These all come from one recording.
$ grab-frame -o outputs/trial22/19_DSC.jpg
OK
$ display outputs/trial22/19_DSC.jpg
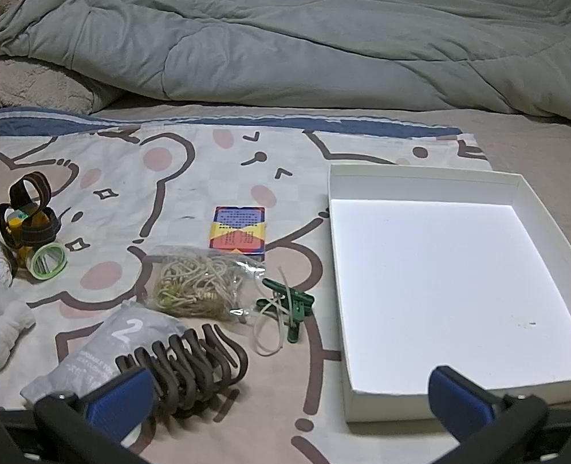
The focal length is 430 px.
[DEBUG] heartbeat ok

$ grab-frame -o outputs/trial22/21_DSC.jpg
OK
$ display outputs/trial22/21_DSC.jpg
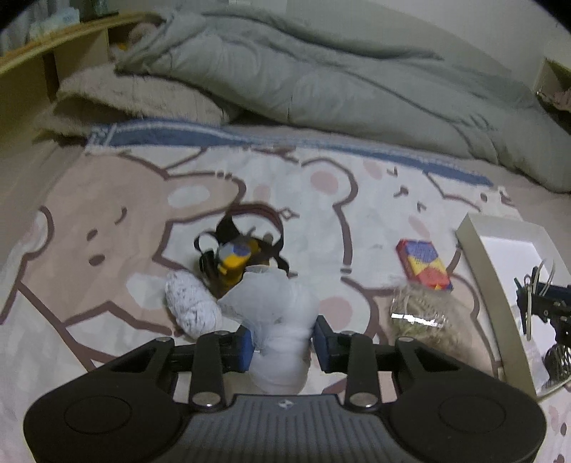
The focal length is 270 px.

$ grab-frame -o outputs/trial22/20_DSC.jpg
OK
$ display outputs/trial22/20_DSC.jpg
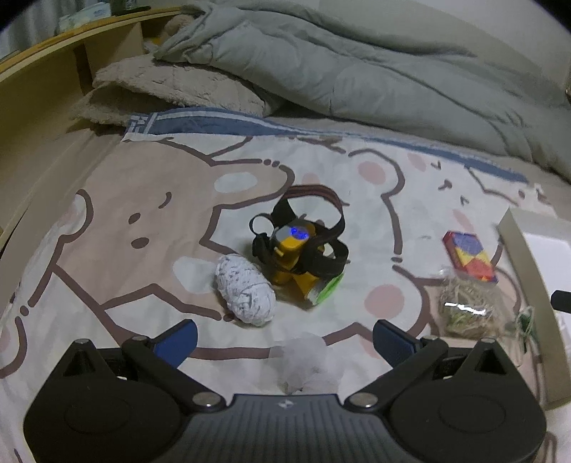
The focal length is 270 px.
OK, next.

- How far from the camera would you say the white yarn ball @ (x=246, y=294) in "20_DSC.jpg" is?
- About 24.5cm
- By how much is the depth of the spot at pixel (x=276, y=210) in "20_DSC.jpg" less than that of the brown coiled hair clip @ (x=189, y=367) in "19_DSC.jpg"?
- 4.7cm
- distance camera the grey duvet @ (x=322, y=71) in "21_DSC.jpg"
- About 55.0cm
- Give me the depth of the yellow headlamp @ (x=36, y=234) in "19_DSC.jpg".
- About 39.4cm
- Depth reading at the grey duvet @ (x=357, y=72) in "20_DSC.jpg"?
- About 51.4cm
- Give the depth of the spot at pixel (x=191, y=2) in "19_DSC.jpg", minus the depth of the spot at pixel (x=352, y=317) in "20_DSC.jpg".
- 56.8cm
